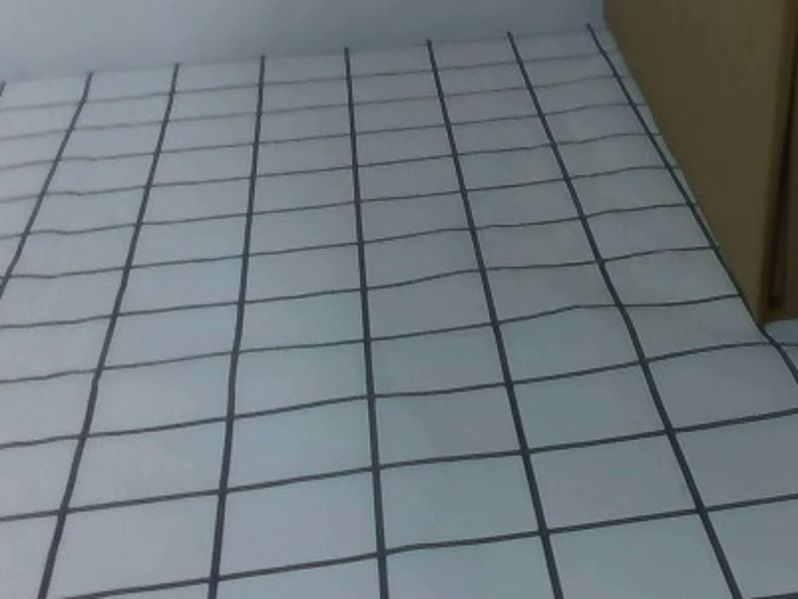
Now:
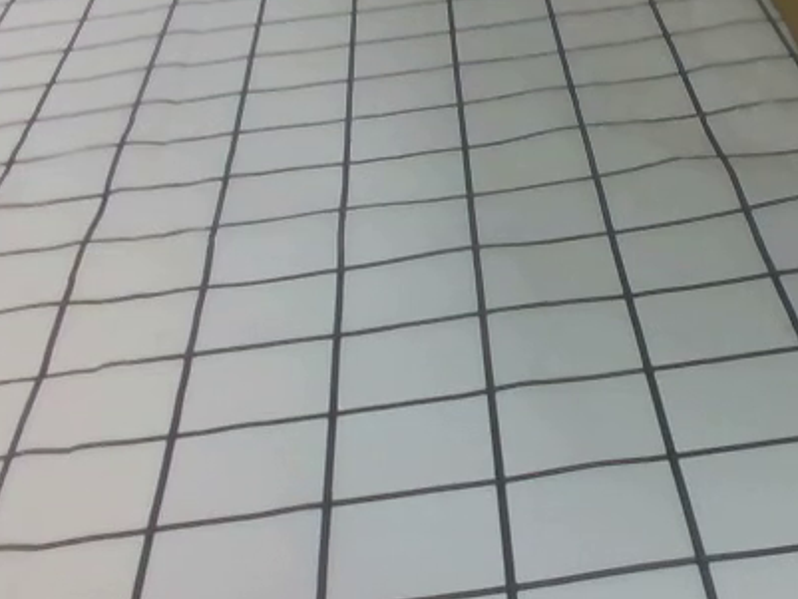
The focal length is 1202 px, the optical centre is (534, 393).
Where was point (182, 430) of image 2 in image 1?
[51, 597]
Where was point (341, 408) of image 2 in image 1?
[223, 573]
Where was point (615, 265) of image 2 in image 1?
[513, 419]
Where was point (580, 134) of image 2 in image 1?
[480, 278]
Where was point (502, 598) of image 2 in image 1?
out of view
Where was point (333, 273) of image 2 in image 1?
[222, 422]
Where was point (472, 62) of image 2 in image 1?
[374, 200]
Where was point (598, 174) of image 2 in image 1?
[497, 320]
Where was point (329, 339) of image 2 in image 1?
[214, 494]
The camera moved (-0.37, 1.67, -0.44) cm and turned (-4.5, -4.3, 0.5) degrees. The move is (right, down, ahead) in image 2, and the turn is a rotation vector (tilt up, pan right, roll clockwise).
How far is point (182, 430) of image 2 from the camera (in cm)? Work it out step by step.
Same point in image 1: (51, 597)
Lens distortion: small
Without the rotation = (51, 597) rotated by (4.5, 4.3, -0.5) degrees = (158, 500)
Disparity in y = 500 - 430 = 70 px
Pixels from centre = 500 - 393 = 107 px
Depth = (focal length * move down - pixels from centre * move ahead) / disparity = (1202 * 1.67 - 107 * (-0.44)) / 70 = (2007.34 - (-47.08)) / 70 = 2054.42 / 70 = 29.3 cm
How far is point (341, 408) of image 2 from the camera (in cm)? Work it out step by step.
Same point in image 1: (223, 573)
Lens distortion: small
Without the rotation = (223, 573) rotated by (4.5, 4.3, -0.5) degrees = (321, 477)
Disparity in y = 477 - 408 = 69 px
Pixels from centre = 477 - 393 = 84 px
Depth = (focal length * move down - pixels from centre * move ahead) / disparity = (1202 * 1.67 - 84 * (-0.44)) / 69 = (2007.34 - (-36.96)) / 69 = 2044.3 / 69 = 29.6 cm
